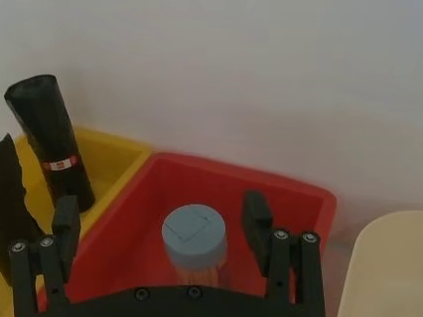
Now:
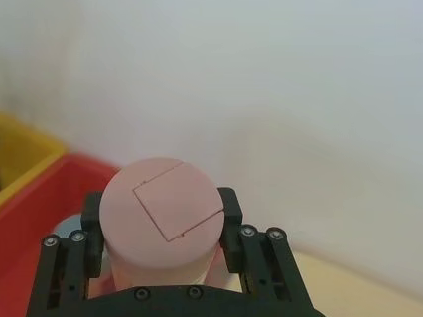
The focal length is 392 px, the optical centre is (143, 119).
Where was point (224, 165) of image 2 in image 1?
[321, 131]
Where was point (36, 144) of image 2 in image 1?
[122, 150]
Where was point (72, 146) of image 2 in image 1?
[158, 145]
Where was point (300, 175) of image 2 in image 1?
[410, 124]
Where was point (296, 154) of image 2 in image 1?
[401, 103]
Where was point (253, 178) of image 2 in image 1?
[356, 138]
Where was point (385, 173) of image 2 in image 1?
out of view
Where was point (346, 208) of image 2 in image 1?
out of view
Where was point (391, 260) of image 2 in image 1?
out of view
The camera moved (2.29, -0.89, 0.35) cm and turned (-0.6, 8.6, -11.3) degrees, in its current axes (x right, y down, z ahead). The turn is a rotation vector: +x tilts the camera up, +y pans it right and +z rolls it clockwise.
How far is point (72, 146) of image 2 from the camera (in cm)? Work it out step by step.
Match in image 1: (158, 145)
Lens distortion: small
Without the rotation = (158, 145) rotated by (0.6, -8.6, 11.3) degrees = (94, 138)
Shift in x = 94 - 72 = 22 px
Pixels from centre = 94 - 143 = -49 px
Depth = (focal length · move right - pixels from centre · move ahead) / shift = (392 · 2.29 - (-49) · 0.35) / 22 = (897.68 - (-17.15)) / 22 = 914.83 / 22 = 41.6 cm
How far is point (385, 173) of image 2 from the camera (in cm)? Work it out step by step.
Match in image 1: out of view, so can't triangulate
Depth ≈ 25.3 cm
